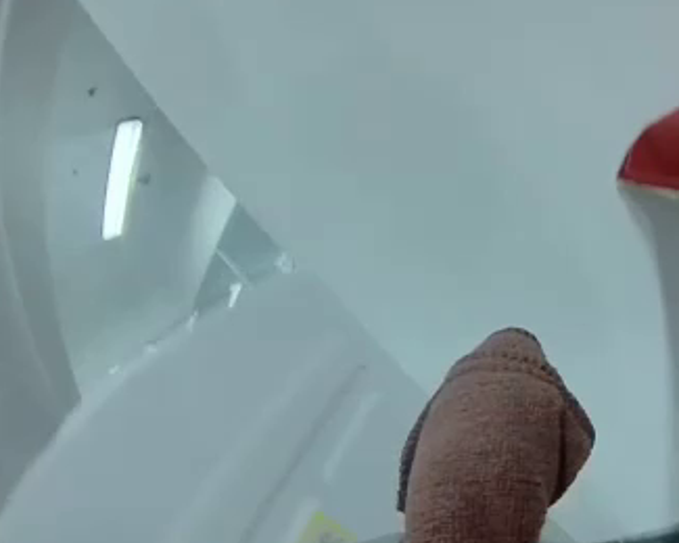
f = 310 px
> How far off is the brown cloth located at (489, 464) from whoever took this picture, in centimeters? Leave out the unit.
6.1
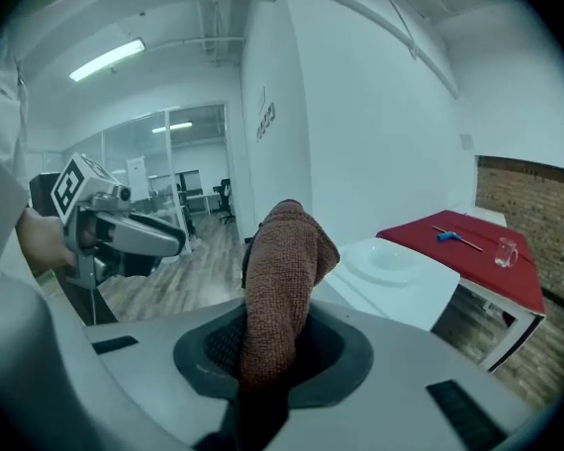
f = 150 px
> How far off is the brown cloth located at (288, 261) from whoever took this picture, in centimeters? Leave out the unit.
8.8
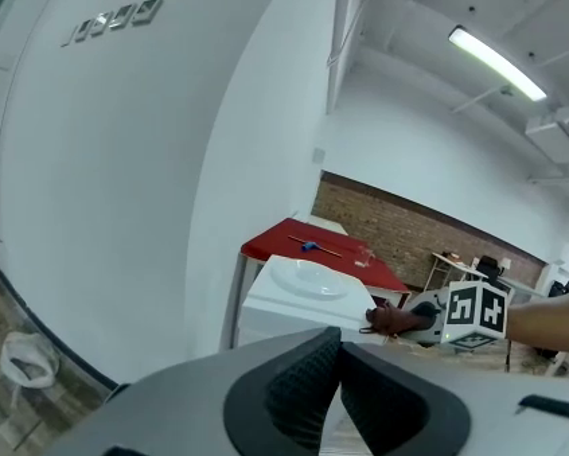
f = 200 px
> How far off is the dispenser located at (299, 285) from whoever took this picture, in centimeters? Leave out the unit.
39.0
